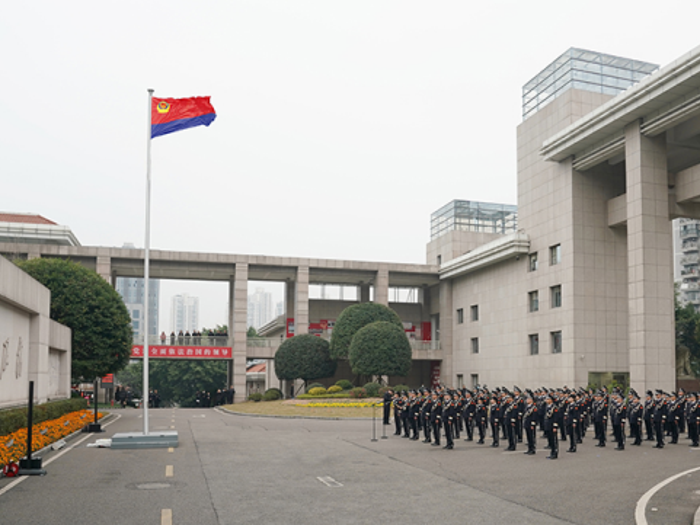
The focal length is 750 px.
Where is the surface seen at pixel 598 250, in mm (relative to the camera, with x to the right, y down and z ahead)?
(12439, -581, 37259)

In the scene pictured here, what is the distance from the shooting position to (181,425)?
31018 millimetres

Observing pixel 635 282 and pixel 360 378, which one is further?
pixel 360 378

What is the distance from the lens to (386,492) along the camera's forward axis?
12.4m

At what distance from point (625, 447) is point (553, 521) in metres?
11.3

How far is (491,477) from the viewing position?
14068 millimetres

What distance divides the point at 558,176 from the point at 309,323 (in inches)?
1093

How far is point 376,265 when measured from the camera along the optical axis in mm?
56456

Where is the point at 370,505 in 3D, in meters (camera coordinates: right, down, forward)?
(0.30, 3.61, 11.10)

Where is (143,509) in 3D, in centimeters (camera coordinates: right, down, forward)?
(-293, 351, 1061)

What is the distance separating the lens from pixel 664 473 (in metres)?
14.3

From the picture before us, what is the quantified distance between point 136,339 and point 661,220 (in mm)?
39583

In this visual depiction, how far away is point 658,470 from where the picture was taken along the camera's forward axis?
14732 millimetres

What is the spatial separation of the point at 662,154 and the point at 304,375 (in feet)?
91.1

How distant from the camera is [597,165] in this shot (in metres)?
37.1

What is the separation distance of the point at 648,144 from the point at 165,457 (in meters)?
23.6

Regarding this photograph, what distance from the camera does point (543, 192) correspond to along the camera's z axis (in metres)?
39.9

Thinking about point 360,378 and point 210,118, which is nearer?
point 210,118

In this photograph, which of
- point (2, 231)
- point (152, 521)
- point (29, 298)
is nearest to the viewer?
point (152, 521)

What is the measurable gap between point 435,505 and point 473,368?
127ft

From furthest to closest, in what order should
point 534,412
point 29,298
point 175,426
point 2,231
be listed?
point 2,231, point 175,426, point 29,298, point 534,412

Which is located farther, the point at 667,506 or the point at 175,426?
the point at 175,426

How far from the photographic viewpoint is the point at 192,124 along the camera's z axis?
22.1 meters
